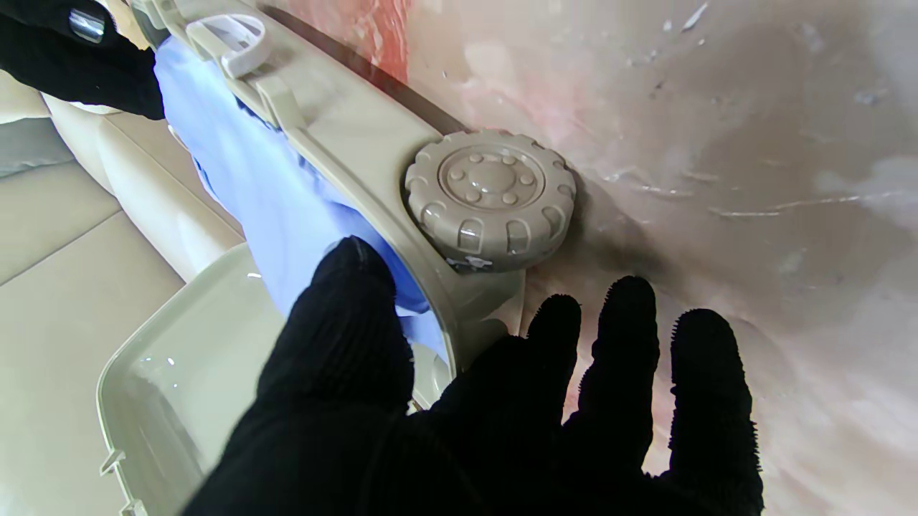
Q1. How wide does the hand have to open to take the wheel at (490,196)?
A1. 2.0 inches

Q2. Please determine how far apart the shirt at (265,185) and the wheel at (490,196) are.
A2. 3.7 inches

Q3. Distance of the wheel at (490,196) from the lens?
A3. 4.5 inches

